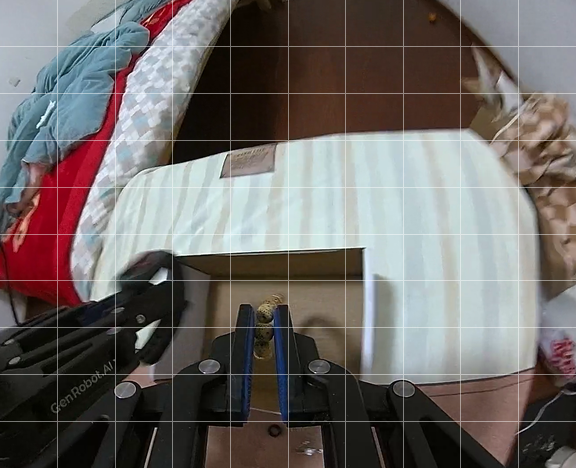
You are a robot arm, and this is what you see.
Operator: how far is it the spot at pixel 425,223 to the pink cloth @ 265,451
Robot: 27.5 centimetres
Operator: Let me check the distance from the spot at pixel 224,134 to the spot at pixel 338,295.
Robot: 101.6 centimetres
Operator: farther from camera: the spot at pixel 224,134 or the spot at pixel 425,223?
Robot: The spot at pixel 224,134
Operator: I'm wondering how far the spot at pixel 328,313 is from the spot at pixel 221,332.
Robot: 11.6 centimetres
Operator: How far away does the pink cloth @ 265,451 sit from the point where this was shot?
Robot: 20.8 centimetres
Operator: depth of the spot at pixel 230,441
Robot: 22.2 centimetres
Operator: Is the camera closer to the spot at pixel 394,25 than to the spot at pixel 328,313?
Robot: No
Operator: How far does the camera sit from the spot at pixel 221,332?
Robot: 27.3 centimetres
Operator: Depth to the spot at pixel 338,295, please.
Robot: 24.7 centimetres
